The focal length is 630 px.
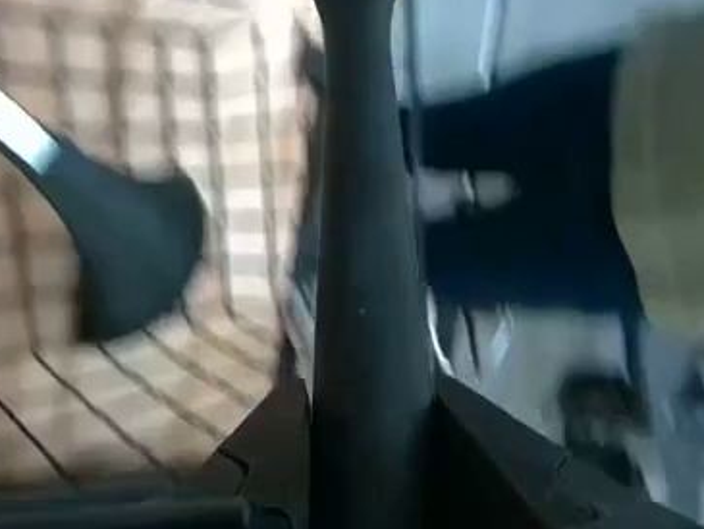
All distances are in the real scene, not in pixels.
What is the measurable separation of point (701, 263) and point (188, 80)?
1.506ft

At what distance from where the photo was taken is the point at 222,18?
0.37m

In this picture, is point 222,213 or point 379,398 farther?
point 222,213

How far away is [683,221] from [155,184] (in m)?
0.46

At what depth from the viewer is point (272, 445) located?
7.6 cm

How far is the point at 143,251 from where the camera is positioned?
1.091 ft

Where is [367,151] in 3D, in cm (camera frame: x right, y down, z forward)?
(0.2, -1.9, 10.7)

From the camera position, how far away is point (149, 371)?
13.39 inches

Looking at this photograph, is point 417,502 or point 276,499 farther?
point 417,502

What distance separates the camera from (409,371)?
0.298 ft

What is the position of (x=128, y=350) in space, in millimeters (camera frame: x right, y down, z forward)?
(-121, 46, 330)

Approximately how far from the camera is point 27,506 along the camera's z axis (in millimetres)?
276

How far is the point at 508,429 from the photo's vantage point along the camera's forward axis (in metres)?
0.08

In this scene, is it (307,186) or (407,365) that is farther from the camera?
(307,186)

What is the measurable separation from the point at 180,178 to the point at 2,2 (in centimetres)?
11.6

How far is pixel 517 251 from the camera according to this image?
2.269 ft

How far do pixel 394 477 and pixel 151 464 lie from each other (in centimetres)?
29.8

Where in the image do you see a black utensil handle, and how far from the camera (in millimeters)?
[365,333], 93 millimeters
